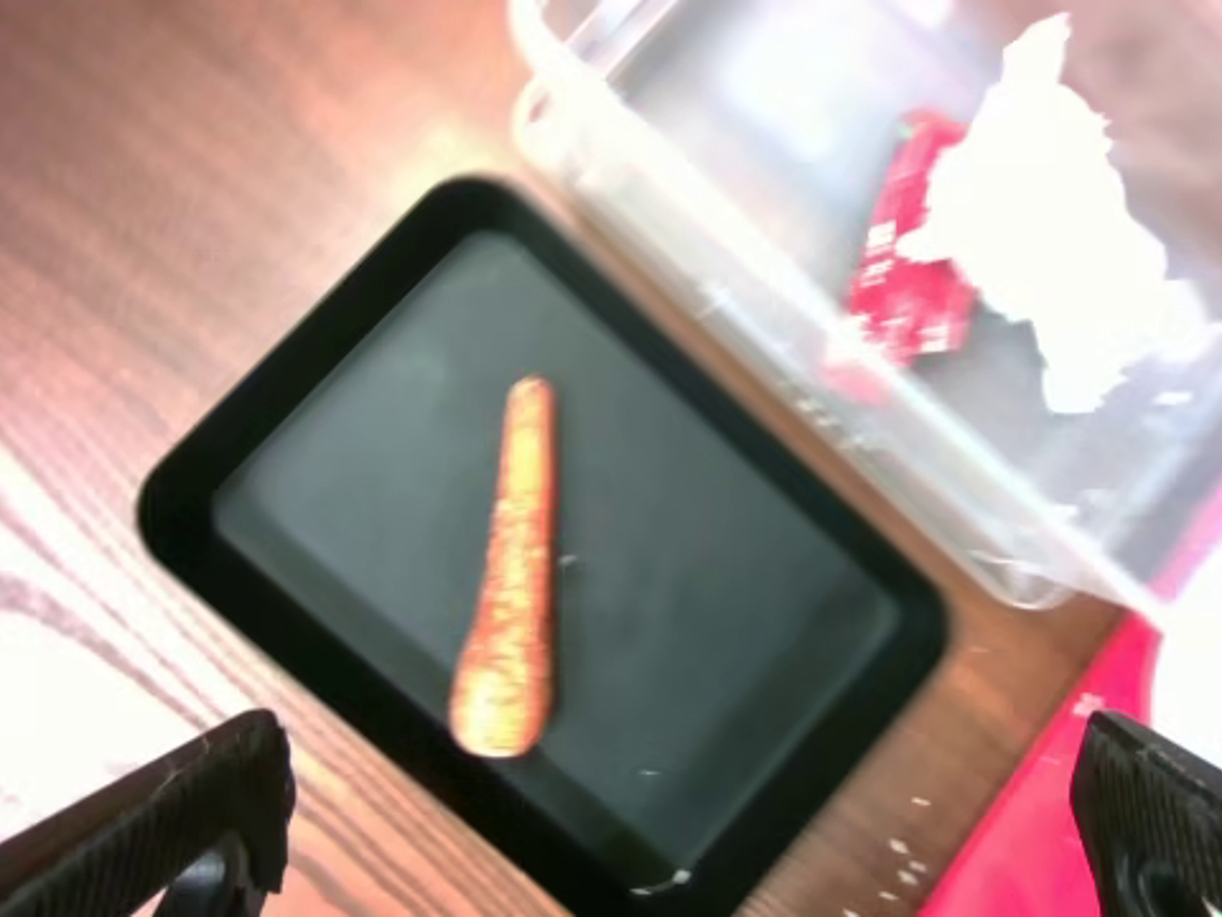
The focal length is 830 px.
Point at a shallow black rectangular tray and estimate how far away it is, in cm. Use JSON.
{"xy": [752, 625], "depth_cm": 35.5}
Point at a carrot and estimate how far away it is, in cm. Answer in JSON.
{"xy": [502, 673], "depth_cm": 30.6}
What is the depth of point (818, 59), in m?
0.363
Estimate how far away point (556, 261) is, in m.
0.343
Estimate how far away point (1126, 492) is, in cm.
37.5
